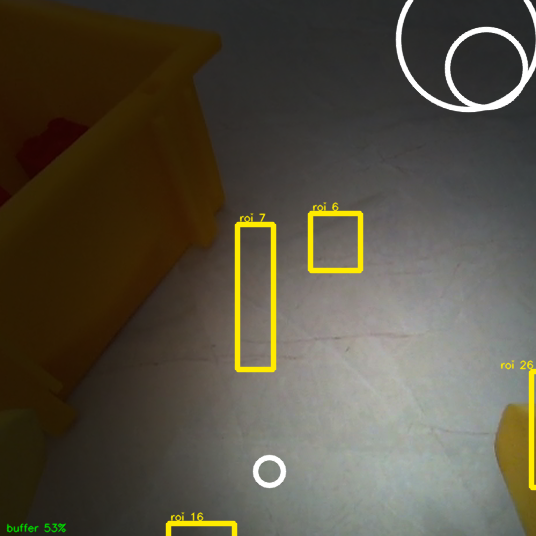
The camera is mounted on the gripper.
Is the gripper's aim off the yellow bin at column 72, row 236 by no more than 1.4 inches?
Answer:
no
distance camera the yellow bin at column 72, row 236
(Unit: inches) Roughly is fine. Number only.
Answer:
5
